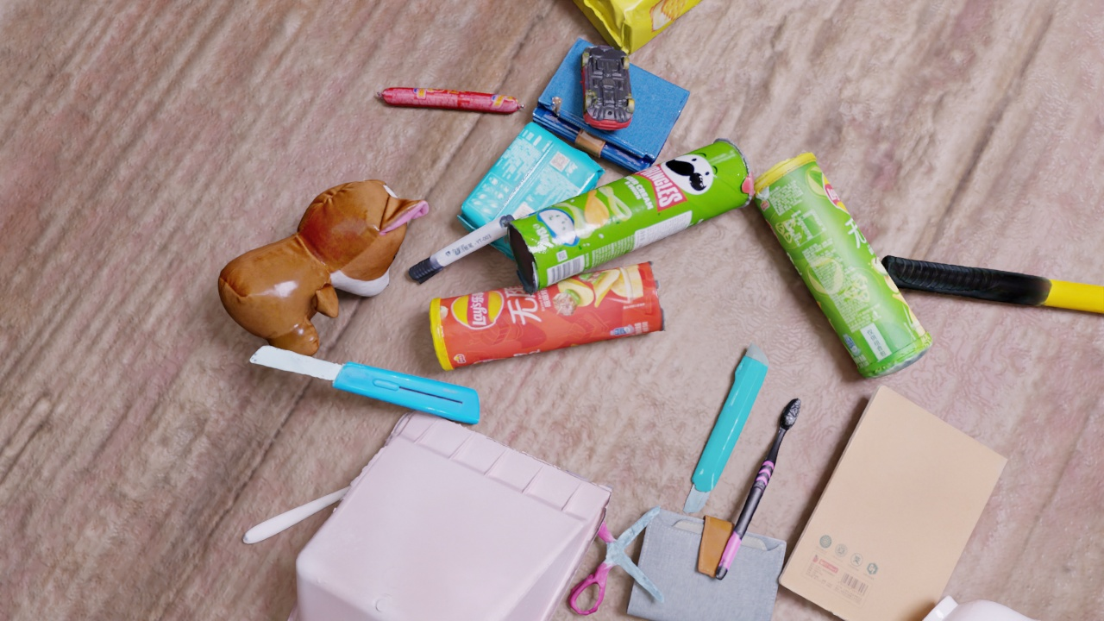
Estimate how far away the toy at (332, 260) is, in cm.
75.0
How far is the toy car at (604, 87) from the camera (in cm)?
77.0
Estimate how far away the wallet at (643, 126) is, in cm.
80.3
